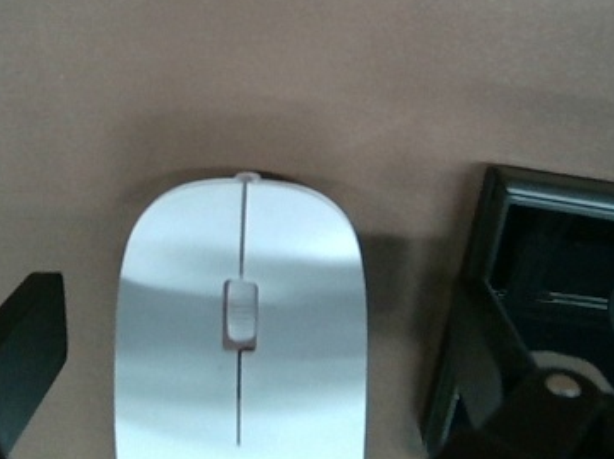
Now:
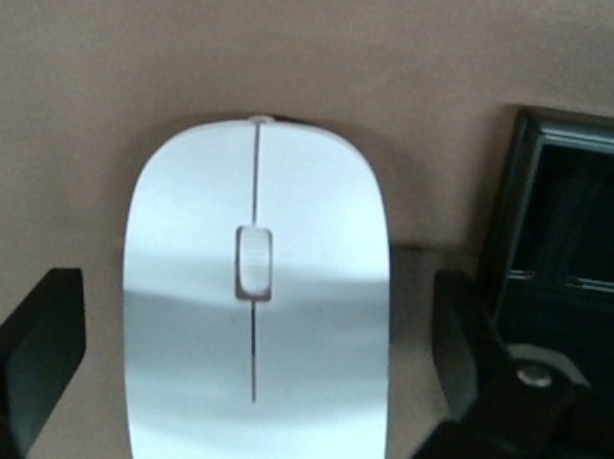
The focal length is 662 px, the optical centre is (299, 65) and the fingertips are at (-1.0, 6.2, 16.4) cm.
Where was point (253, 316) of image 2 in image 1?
[239, 363]
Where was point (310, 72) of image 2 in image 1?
[294, 131]
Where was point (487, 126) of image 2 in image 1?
[458, 182]
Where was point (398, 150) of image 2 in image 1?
[376, 204]
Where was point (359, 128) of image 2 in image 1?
[340, 184]
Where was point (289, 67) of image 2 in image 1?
[275, 126]
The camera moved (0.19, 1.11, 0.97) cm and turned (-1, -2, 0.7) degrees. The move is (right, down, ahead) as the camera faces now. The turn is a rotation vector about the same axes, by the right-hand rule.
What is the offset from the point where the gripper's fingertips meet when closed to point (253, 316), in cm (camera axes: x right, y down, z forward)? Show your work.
Match in image 1: (239, 363)
Lens distortion: small
Without the rotation = (239, 363) rotated by (1, 2, -0.7) degrees = (266, 349)
Parallax in y = 349 - 316 = 33 px
Pixels from centre = 349 - 65 = 284 px
Depth = (focal length * move down - pixels from centre * move ahead) / parallax = (662 * 1.11 - 284 * 0.97) / 33 = (734.82 - 275.48) / 33 = 459.34 / 33 = 13.9 cm
Right of the camera = (x - centre x) * depth / focal length = (253 - 299) * 13.9 / 662 = -1.0 cm
Down from the camera = (y - centre y) * depth / focal length = (316 - 65) * 13.9 / 662 = 5.3 cm
From the fingertips = (right, down, depth) - fingertips = (-1.0, 5.3, 13.9) - (-1.0, 6.2, 16.4) = (0.0, -0.9, -2.5) cm
Would the fingertips close on that exact spot? maybe
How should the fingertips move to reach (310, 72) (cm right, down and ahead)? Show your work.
Match in image 1: (294, 131)
Lens distortion: small
Without the rotation = (294, 131) rotated by (1, 2, -0.7) degrees = (318, 119)
Parallax in y = 119 - 72 = 47 px
Pixels from centre = 119 - 65 = 54 px
Depth = (focal length * move down - pixels from centre * move ahead) / parallax = (662 * 1.11 - 54 * 0.97) / 47 = (734.82 - 52.38) / 47 = 682.44 / 47 = 14.5 cm
Right of the camera = (x - centre x) * depth / focal length = (310 - 299) * 14.5 / 662 = 0.2 cm
Down from the camera = (y - centre y) * depth / focal length = (72 - 65) * 14.5 / 662 = 0.2 cm
From the fingertips = (right, down, depth) - fingertips = (0.2, 0.2, 14.5) - (-1.0, 6.2, 16.4) = (1.2, -6.0, -1.9) cm
Would the fingertips close on that exact spot? no
